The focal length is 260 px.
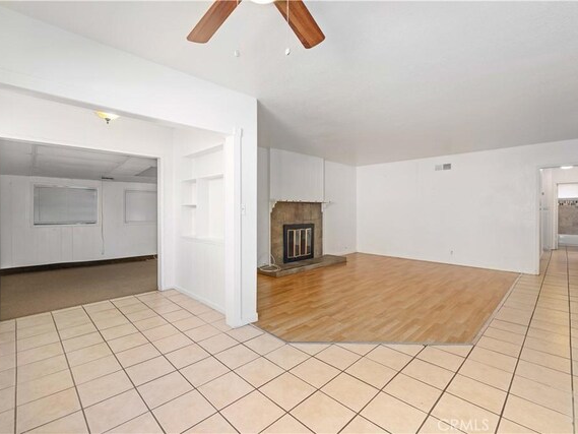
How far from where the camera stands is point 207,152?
3.63 metres

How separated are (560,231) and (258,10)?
41.4ft

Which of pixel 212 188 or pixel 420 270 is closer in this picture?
pixel 212 188

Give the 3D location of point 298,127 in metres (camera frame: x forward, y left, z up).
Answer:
(4.21, -0.13, 1.42)

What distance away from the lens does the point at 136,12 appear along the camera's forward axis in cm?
171

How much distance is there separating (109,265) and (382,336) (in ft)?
21.0

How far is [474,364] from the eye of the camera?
226cm

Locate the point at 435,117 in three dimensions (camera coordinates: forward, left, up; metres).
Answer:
(3.77, -2.02, 1.38)

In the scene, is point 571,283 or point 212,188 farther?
point 571,283

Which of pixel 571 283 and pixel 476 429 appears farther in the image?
pixel 571 283

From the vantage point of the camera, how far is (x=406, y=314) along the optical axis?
3.27 m

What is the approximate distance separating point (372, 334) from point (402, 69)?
2.57 m

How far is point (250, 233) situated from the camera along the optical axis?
9.87 feet

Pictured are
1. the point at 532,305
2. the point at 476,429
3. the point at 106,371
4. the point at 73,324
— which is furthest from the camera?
the point at 532,305

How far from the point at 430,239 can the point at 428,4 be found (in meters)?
5.86

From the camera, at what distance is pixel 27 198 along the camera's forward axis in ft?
18.0

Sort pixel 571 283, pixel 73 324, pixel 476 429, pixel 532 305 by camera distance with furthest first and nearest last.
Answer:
1. pixel 571 283
2. pixel 532 305
3. pixel 73 324
4. pixel 476 429

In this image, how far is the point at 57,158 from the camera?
13.9 feet

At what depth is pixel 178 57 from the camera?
7.27 ft

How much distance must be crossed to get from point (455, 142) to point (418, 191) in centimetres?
177

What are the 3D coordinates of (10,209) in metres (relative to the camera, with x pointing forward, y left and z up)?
(5.30, 5.87, 0.15)

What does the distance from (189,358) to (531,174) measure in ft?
21.9

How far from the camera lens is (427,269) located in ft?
18.8
